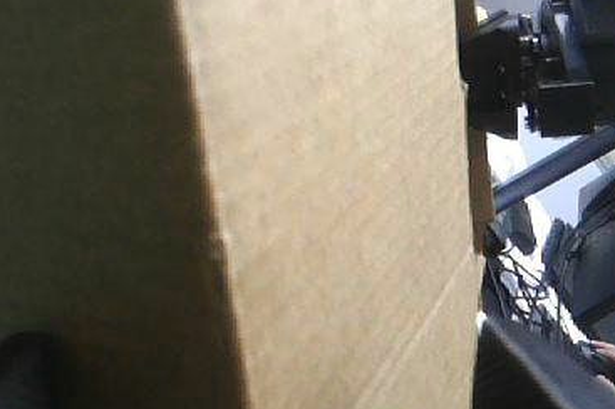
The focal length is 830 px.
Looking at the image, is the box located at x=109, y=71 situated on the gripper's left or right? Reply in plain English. My answer: left.
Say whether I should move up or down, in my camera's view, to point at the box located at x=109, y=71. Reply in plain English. Up, toward the box located at x=109, y=71.
